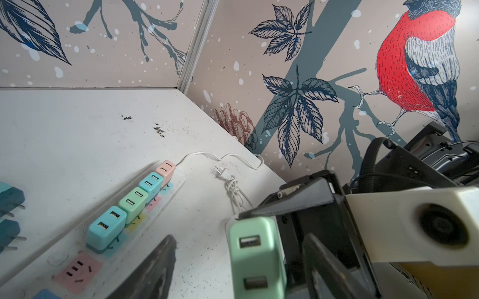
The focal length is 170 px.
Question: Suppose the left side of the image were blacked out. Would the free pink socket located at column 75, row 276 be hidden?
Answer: yes

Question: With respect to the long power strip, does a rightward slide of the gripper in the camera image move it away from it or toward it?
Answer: away from it

